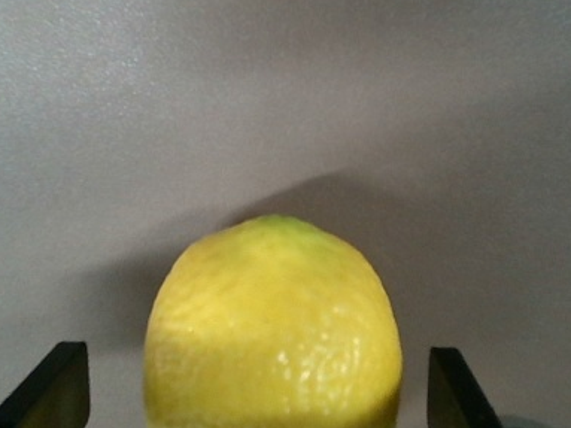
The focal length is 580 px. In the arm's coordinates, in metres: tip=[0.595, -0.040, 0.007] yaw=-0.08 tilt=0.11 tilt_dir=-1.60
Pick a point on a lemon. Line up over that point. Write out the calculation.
Lemon: pixel (273, 363)
Going straight down, the gripper lands at: (260, 357)
Gap right in the picture ≈ 0.007 m
Gap up in the picture ≈ 0.031 m
Picture right, in the arm's axes = (cos(yaw), sin(yaw)) = (cos(-0.08), sin(-0.08)) = (0.997, -0.080)
Picture up, in the arm's axes = (-sin(yaw), cos(yaw)) = (0.080, 0.997)
Move = gap right × picture right + gap up × picture up = 0.007 × (0.997, -0.080) + 0.031 × (0.080, 0.997) = (0.009, 0.030) m
Goal = tip + move = (0.595, -0.040) + (0.009, 0.030) = (0.604, -0.010) m
Length of the move = √(0.009² + 0.030²) = 0.031 m
Lined up to begin with (within 0.02 m)? 0.031 ≥ 0.02, so no
